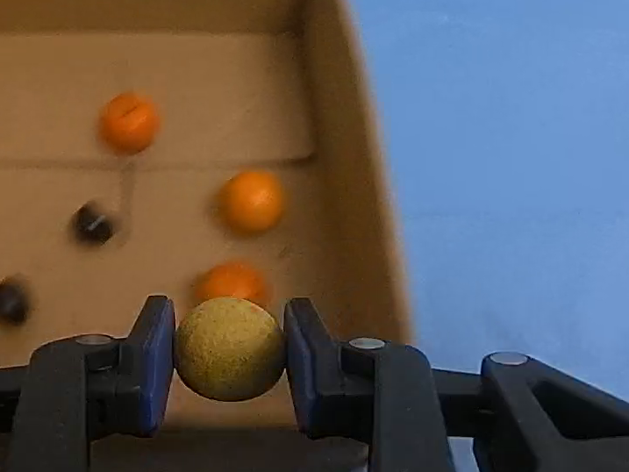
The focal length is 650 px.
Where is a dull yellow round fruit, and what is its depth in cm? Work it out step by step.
Location: (229, 346)
Edge pixels: (229, 297), (229, 401)
Apparent span = 401 - 297 = 104 px
Physical span ≈ 2.2 cm
Distance = focal length * physical span / apparent span = 650 * 2.2 / 104 = 13.8 cm
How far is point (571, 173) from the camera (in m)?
0.483
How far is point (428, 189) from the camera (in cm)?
47.2
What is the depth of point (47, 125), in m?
0.457
